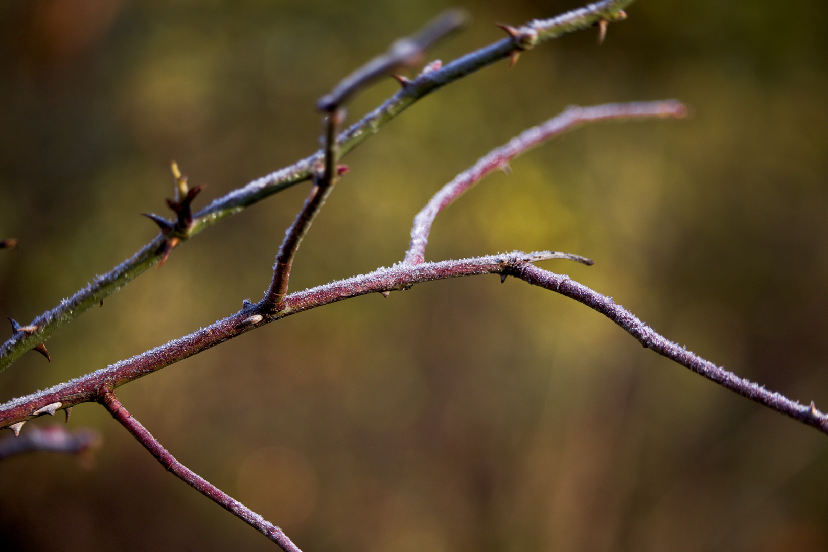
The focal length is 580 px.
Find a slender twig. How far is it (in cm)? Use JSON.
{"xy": [523, 147], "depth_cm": 11.2}
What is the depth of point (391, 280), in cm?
7.9
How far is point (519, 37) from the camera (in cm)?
6.8
